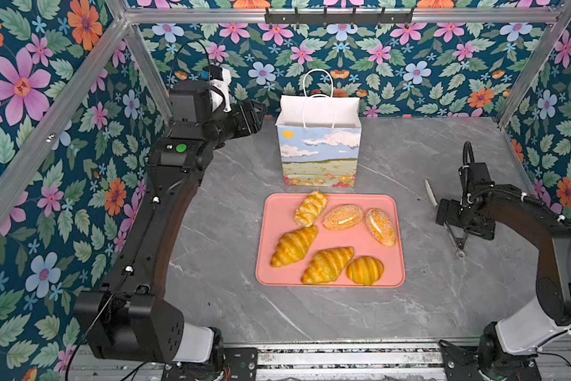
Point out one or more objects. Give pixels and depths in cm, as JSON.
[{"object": "round striped bun", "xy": [365, 270], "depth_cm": 84.6}, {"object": "painted landscape paper bag", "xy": [319, 131], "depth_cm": 85.9}, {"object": "oval bread roll", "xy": [381, 228], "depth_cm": 91.5}, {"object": "oval seeded bread roll", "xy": [340, 217], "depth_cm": 93.8}, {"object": "pink rectangular tray", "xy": [357, 242], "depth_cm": 93.8}, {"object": "small croissant top", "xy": [306, 214], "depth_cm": 94.8}]
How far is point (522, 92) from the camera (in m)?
1.147
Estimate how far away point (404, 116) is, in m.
1.264
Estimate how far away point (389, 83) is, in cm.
115.6
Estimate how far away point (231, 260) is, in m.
0.919
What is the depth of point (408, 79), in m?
1.148
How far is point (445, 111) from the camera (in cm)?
125.3
